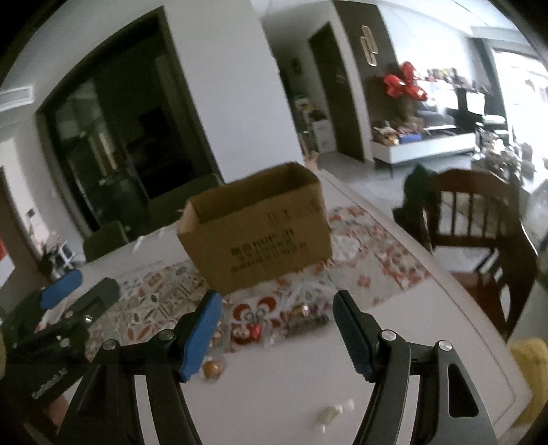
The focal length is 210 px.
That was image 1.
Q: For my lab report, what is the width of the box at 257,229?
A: 8.8 inches.
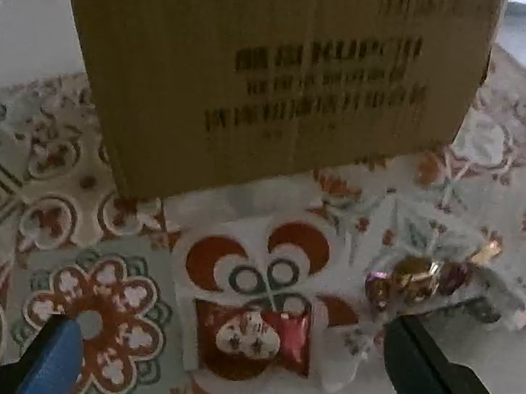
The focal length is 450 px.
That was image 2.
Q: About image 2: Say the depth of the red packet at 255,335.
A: 7.1 inches.
